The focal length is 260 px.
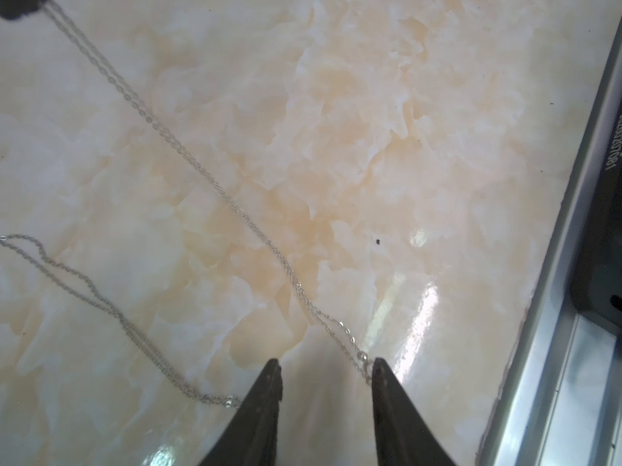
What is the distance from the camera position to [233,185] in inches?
5.55

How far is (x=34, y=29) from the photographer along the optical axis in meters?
0.163

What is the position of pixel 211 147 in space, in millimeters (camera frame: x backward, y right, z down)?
(-146, -54, -44)

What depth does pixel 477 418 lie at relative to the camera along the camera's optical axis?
115mm

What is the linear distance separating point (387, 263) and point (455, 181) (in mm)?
61

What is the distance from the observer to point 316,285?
0.129m

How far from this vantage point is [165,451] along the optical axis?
0.113 metres

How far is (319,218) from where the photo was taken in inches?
5.38

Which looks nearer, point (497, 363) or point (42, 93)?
point (497, 363)

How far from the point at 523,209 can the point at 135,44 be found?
24.3 cm

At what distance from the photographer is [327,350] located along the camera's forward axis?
4.79 inches

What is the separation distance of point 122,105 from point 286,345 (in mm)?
151

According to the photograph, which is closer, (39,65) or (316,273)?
(316,273)

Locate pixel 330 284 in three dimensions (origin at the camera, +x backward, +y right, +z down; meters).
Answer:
(-0.129, 0.010, 0.023)

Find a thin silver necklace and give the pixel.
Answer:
(217,188)

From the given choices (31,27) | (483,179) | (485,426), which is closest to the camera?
(485,426)

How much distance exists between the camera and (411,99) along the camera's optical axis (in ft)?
0.507
